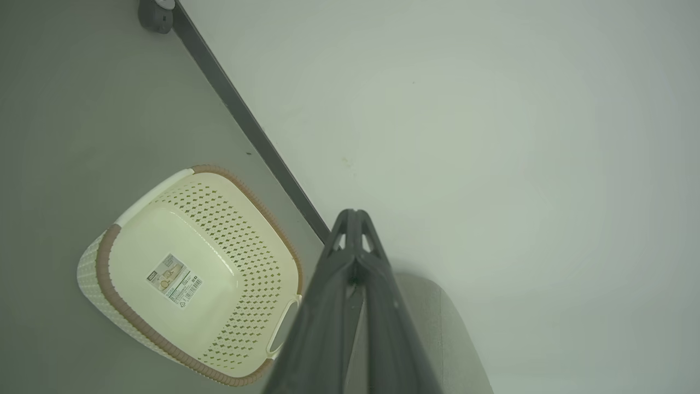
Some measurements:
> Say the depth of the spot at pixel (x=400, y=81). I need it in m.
It's roughly 0.519 meters from the lens.
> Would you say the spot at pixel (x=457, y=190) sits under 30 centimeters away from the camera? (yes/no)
no
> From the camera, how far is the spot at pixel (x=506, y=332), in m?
0.834 meters or so.
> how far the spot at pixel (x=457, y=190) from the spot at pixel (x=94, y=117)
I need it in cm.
It's about 71.3 centimeters.
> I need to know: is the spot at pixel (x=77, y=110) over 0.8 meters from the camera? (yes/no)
no
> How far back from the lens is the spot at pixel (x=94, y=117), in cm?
I'd say 42.0 centimeters.
